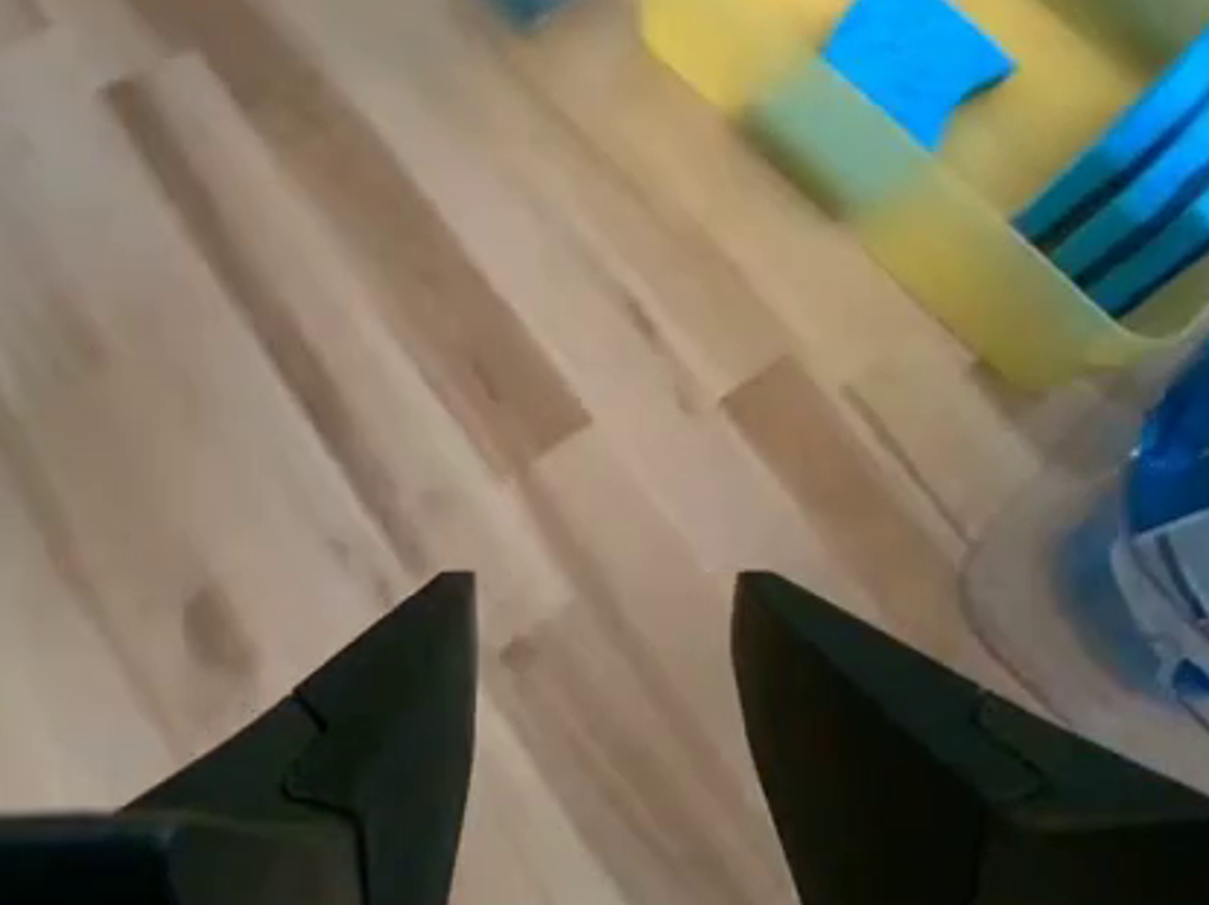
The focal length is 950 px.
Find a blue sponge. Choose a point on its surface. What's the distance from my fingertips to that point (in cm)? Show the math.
Where the fingertips would meet: pixel (622, 605), depth ~ 10.9 cm
Blue sponge: pixel (909, 51), depth ~ 40.0 cm
Forward = object depth - fingertip depth = 40.0 - 10.9 = 29.1 cm
Right of the fingertips ~ 15.0 cm
Down from the fingertips ~ -18.5 cm
Straight-line distance = sqrt(forward**2 + right**2 + down**2) = sqrt(29.1**2 + 15.0**2 + (-18.5)**2) = 37.6 cm
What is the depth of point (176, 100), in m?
0.388
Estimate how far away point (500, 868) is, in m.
0.300
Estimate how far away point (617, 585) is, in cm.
33.4
